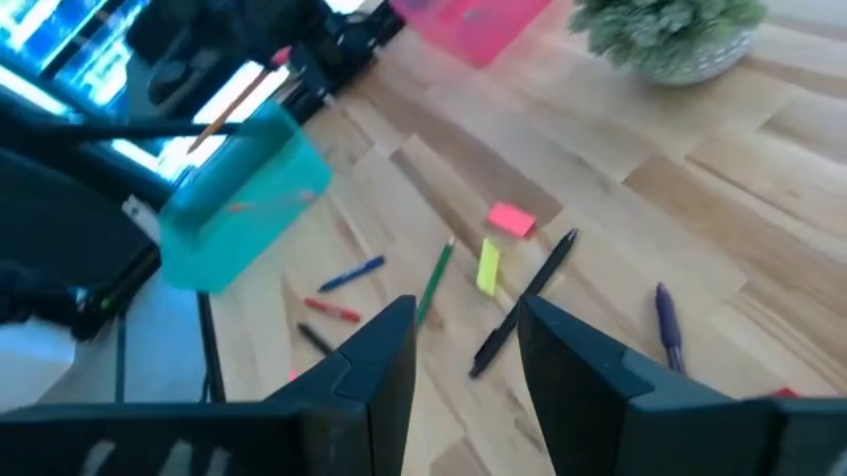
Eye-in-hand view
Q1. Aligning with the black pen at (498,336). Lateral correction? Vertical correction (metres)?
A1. 0.042 meters to the right and 0.137 meters down

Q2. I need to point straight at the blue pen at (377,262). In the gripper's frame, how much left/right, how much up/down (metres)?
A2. 0.068 meters to the left and 0.125 meters down

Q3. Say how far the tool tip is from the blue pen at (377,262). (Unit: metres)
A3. 0.347 meters

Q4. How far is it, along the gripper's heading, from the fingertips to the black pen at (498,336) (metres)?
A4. 0.198 meters

